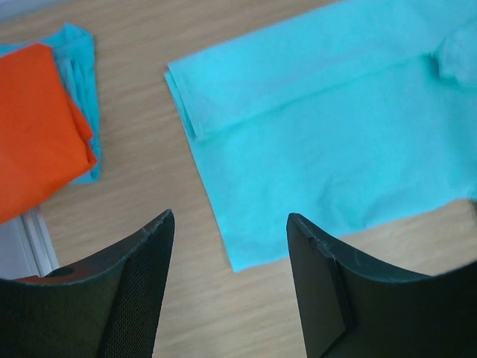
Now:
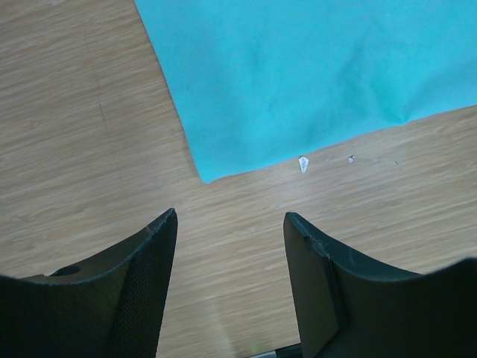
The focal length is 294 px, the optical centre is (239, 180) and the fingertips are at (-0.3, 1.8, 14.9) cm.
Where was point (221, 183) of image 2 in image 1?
[246, 272]
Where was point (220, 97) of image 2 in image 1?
[245, 217]
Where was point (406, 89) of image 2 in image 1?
[360, 208]
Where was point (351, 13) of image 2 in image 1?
[320, 167]
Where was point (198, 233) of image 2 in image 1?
[230, 310]
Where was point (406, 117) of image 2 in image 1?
[363, 225]
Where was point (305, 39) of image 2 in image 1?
[294, 182]
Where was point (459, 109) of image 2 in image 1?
[400, 219]
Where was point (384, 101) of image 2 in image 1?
[347, 216]
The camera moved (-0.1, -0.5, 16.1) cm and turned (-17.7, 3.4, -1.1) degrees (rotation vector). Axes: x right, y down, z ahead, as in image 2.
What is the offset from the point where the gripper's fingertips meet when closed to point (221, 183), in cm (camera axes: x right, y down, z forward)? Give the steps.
In image 1: (246, 272)
Lens distortion: small
Without the rotation = (246, 272) rotated by (17.7, -3.4, 1.1) degrees = (228, 178)
Parallax in x = 228 − 221 = 7 px, too small to triangulate
Estimated depth ≈ 28.9 cm
Right of the camera = (x − centre x) × depth / focal length = (221 − 239) × 28.9 / 294 = -1.8 cm
Down from the camera = (y − centre y) × depth / focal length = (183 − 180) × 28.9 / 294 = 0.3 cm
Offset = (right, down, depth) − fingertips = (-1.8, 0.3, 28.9) − (-0.3, 1.8, 14.9) = (-1.5, -1.5, 14.0) cm
Between the fingers? no
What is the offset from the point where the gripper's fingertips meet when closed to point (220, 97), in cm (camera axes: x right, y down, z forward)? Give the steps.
In image 1: (245, 217)
Lens distortion: small
Without the rotation = (245, 217) rotated by (17.7, -3.4, 1.1) degrees = (228, 125)
Parallax in y = 125 − 97 = 28 px
Pixels from centre = 125 − 180 = -55 px
Depth = (focal length × move down − pixels from centre × move ahead) / parallax = (294 × (-0.5) − (-55) × 16.1) / 28 = (-147 − (-885.5)) / 28 = 738.5 / 28 = 26.4 cm
Right of the camera = (x − centre x) × depth / focal length = (220 − 239) × 26.4 / 294 = -1.7 cm
Down from the camera = (y − centre y) × depth / focal length = (97 − 180) × 26.4 / 294 = -7.5 cm
Offset = (right, down, depth) − fingertips = (-1.7, -7.5, 26.4) − (-0.3, 1.8, 14.9) = (-1.4, -9.3, 11.5) cm
Between the fingers? no
